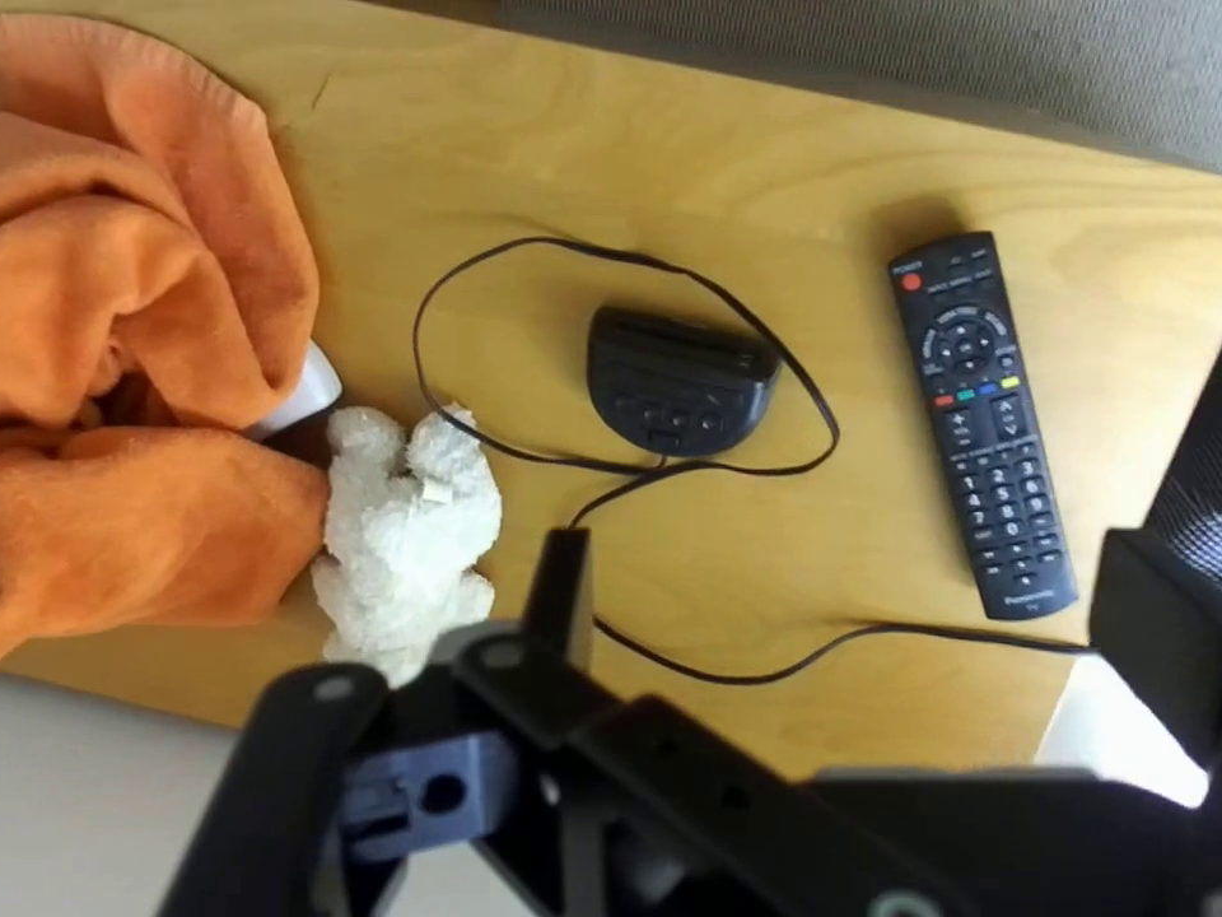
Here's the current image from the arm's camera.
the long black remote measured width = 4.8 cm
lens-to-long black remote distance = 46.2 cm
